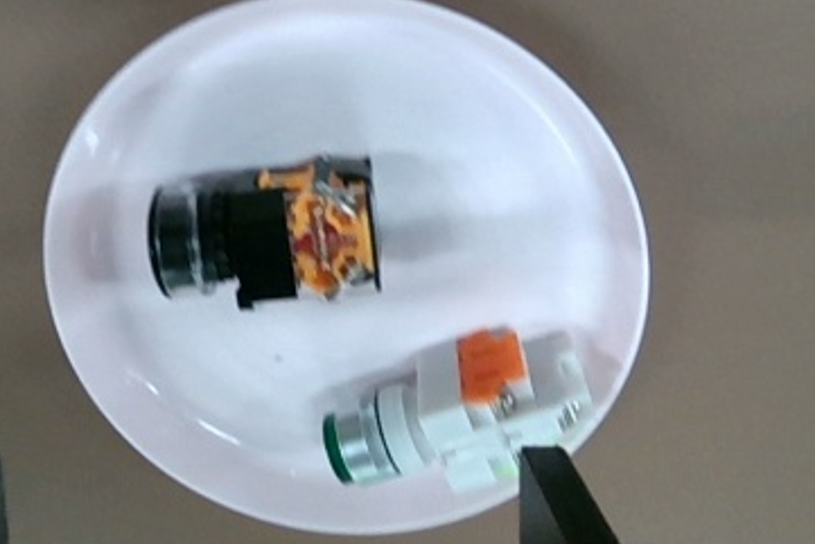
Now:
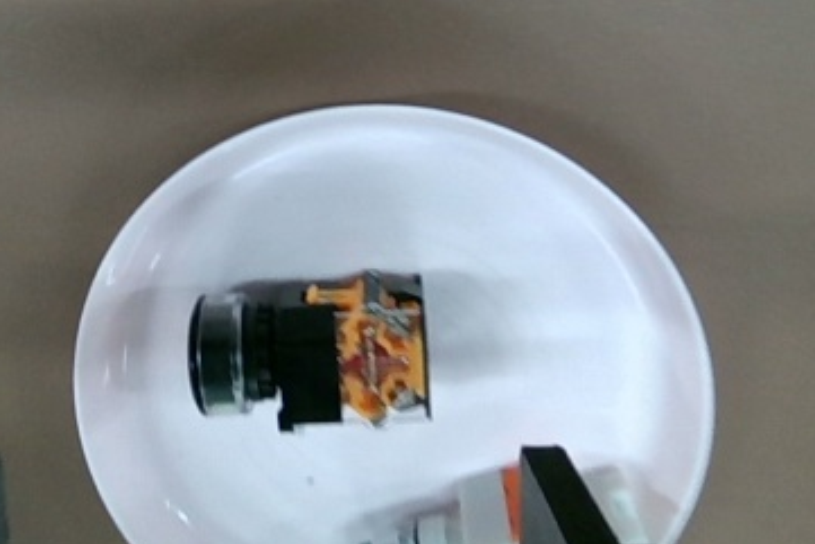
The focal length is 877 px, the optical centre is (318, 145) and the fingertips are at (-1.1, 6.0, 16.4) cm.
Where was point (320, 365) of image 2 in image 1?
[273, 246]
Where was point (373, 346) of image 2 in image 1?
[323, 225]
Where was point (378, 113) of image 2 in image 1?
[324, 0]
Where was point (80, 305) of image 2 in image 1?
[45, 202]
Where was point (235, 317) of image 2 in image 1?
[191, 204]
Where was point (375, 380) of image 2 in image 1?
[327, 257]
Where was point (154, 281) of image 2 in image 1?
[116, 174]
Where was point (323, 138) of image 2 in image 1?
[271, 27]
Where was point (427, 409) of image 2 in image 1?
[377, 282]
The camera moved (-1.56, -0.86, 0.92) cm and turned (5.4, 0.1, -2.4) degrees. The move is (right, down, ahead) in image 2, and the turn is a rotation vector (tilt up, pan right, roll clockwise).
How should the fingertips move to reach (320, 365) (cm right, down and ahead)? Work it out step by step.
Match in image 1: (273, 246)
Lens distortion: small
With the camera's turn undone = (273, 246) rotated by (-5.4, -0.1, 2.4) degrees = (265, 329)
Disparity in x = 265 - 320 = -55 px
Pixels from centre = 265 - 318 = -53 px
Depth = (focal length × move right - pixels from centre × move ahead) / disparity = (877 × (-1.56) - (-53) × 0.92) / (-55) = (-1368.12 - (-48.76)) / (-55) = -1319.36 / (-55) = 24.0 cm
Right of the camera = (x - centre x) × depth / focal length = (320 - 318) × 24.0 / 877 = 0.1 cm
Down from the camera = (y - centre y) × depth / focal length = (365 - 145) × 24.0 / 877 = 6.0 cm
Offset = (right, down, depth) - fingertips = (0.1, 6.0, 24.0) - (-1.1, 6.0, 16.4) = (1.2, 0.0, 7.6) cm
Is that point where the fingertips would close? no
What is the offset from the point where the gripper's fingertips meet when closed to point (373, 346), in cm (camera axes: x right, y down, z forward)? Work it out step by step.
Match in image 1: (323, 225)
Lens distortion: small
With the camera's turn undone = (323, 225) rotated by (-5.4, -0.1, 2.4) degrees = (316, 309)
Disparity in x = 316 - 373 = -57 px
Pixels from centre = 316 - 318 = -2 px
Depth = (focal length × move right - pixels from centre × move ahead) / disparity = (877 × (-1.56) - (-2) × 0.92) / (-57) = (-1368.12 - (-1.84)) / (-57) = -1366.28 / (-57) = 24.0 cm
Right of the camera = (x - centre x) × depth / focal length = (373 - 318) × 24.0 / 877 = 1.5 cm
Down from the camera = (y - centre y) × depth / focal length = (346 - 145) × 24.0 / 877 = 5.5 cm
Offset = (right, down, depth) - fingertips = (1.5, 5.5, 24.0) - (-1.1, 6.0, 16.4) = (2.6, -0.5, 7.6) cm
Is that point where the fingertips would close? no
